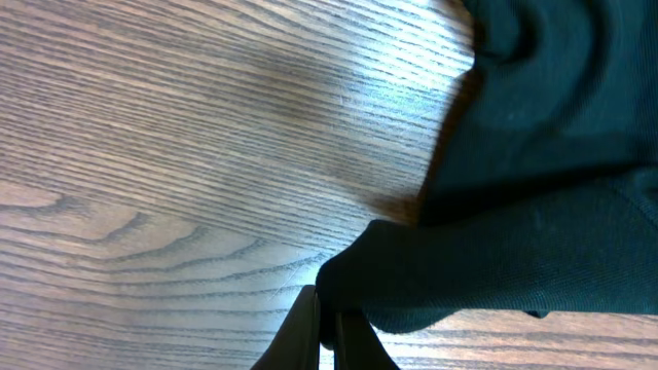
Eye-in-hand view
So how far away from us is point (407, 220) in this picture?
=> roughly 6.7 in
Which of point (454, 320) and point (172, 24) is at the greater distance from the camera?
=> point (454, 320)
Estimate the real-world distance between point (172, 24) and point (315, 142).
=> roughly 3.3 in
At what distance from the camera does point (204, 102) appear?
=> roughly 6.2 in
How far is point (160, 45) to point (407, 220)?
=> roughly 5.6 in
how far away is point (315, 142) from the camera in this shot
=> roughly 6.3 in
